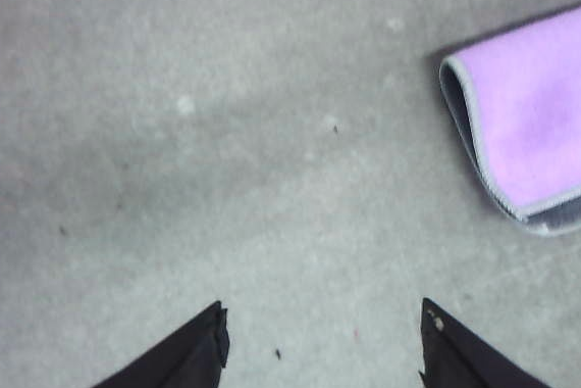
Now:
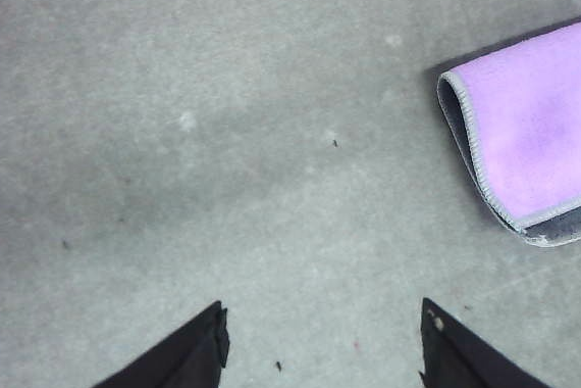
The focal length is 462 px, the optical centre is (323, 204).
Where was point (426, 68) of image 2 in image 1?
[428, 53]
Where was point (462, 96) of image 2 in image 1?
[464, 82]
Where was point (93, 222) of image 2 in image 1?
[90, 208]
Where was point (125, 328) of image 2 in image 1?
[124, 315]
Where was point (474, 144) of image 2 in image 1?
[476, 131]
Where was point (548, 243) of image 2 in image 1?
[550, 232]
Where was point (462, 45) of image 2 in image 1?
[465, 29]
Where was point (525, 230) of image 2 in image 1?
[526, 218]
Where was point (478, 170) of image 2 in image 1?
[480, 157]
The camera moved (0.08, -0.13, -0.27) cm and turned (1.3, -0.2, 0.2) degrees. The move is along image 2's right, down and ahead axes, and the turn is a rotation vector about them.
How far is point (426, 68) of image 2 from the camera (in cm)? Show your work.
Same point in image 1: (428, 53)
Lens distortion: small
Corrected for the turn = (428, 53) rotated by (-1.3, 0.2, -0.2) degrees = (428, 64)
Parallax in y = 64 - 68 = -4 px, too small to triangulate
Depth: about 27.9 cm
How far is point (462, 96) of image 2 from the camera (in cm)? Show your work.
Same point in image 1: (464, 82)
Lens distortion: small
Corrected for the turn = (464, 82) rotated by (-1.3, 0.2, -0.2) degrees = (465, 93)
Parallax in x = 465 - 462 = 3 px, too small to triangulate
Depth: about 25.8 cm
